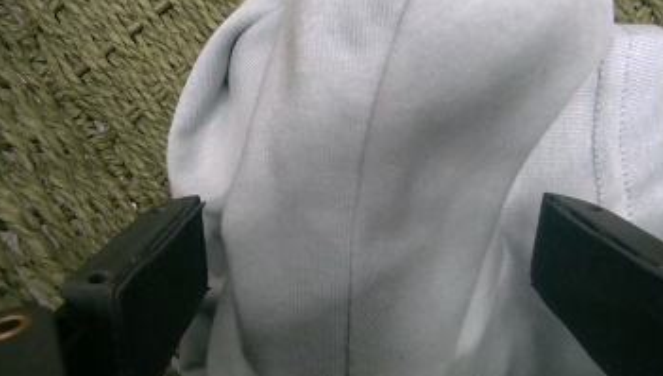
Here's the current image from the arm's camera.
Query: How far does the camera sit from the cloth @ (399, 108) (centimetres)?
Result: approx. 7.0 cm
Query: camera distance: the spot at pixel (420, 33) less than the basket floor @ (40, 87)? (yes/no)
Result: yes
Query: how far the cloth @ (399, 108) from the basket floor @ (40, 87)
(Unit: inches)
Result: approx. 5.2 in
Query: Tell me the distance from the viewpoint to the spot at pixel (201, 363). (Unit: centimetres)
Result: approx. 10.2 cm
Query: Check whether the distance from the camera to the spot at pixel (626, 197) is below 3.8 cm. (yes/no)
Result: no
